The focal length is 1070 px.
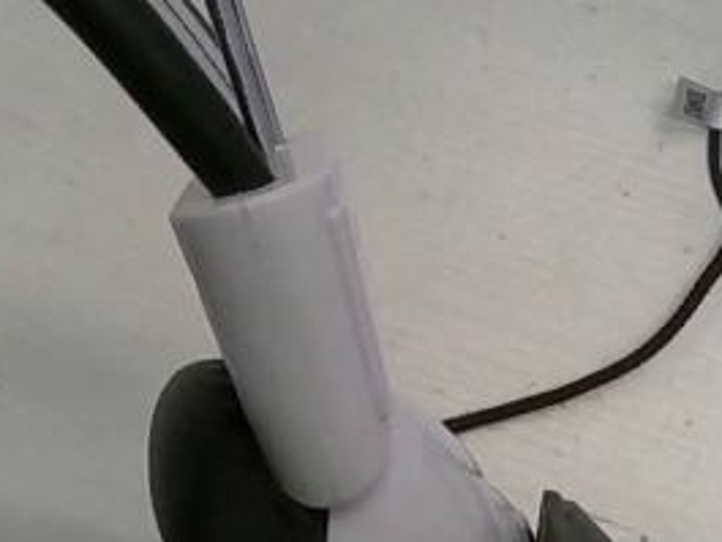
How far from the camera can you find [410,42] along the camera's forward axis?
12.76 inches

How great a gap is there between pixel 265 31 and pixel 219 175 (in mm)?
234

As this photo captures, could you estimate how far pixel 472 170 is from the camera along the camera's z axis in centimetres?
31.3

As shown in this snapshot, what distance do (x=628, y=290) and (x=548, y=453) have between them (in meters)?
0.052

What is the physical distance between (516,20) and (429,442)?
226 mm

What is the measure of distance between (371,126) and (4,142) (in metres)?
0.106

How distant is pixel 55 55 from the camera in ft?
1.080

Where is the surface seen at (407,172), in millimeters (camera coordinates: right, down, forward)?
(14, -28, 314)

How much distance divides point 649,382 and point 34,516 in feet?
0.573

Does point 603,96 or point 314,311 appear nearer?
point 314,311

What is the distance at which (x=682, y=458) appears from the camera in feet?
0.944

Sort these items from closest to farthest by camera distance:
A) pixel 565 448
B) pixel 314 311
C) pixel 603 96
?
pixel 314 311 < pixel 565 448 < pixel 603 96

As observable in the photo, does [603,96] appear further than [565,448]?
Yes

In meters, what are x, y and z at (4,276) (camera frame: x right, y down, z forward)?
(-0.101, 0.002, 0.313)

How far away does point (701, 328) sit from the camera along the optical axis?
297 millimetres

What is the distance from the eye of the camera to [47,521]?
0.964 feet

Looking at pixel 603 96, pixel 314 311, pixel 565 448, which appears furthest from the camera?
pixel 603 96

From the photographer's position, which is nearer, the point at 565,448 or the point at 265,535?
the point at 265,535

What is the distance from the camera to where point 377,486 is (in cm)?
11.4

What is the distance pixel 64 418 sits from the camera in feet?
0.988

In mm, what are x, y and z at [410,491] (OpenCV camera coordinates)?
(5, 24, 116)

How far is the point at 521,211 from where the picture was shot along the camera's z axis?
309mm

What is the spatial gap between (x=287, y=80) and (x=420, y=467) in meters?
0.220
